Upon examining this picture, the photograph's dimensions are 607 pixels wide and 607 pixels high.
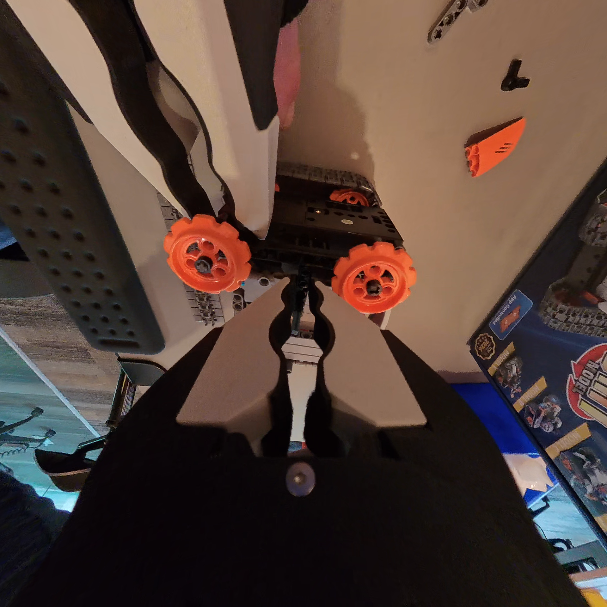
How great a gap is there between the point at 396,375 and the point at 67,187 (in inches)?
11.59

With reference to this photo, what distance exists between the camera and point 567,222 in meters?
0.222

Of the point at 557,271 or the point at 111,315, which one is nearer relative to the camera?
the point at 557,271

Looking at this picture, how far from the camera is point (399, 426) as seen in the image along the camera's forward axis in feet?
0.207

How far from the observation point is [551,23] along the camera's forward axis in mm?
159

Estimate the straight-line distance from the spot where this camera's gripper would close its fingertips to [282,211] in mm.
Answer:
43

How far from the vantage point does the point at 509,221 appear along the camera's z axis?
23.4cm

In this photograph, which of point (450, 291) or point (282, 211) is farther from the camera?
point (450, 291)

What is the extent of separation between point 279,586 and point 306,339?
14.0 centimetres

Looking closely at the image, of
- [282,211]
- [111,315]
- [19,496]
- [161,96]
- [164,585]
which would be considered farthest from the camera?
[111,315]

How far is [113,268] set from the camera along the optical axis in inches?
10.51

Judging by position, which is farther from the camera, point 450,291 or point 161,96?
point 450,291

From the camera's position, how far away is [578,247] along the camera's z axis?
212mm

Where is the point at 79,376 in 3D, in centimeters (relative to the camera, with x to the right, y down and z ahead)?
(-154.8, 50.5, 175.7)

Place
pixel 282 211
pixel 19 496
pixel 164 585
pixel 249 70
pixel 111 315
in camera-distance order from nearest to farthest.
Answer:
pixel 164 585, pixel 249 70, pixel 282 211, pixel 19 496, pixel 111 315

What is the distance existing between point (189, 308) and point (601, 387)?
0.389 m

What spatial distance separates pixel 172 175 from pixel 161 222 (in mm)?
165

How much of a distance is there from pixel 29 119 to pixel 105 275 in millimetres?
135

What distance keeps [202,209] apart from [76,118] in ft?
0.585

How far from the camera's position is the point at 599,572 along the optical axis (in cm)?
128.7

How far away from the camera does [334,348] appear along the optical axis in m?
0.086

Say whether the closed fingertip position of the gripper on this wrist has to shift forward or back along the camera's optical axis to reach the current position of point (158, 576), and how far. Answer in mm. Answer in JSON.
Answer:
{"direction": "back", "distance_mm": 114}

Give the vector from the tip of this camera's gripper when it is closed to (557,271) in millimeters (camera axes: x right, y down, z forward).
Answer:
(225, -14, 73)

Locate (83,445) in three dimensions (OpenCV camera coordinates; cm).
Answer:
(-39.4, 25.4, 45.7)

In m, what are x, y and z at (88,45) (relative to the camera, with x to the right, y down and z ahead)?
(-0.064, -0.076, 0.075)

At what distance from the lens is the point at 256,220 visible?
121 millimetres

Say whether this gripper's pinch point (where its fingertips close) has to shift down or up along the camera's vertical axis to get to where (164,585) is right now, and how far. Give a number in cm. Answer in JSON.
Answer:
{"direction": "down", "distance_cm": 5.7}
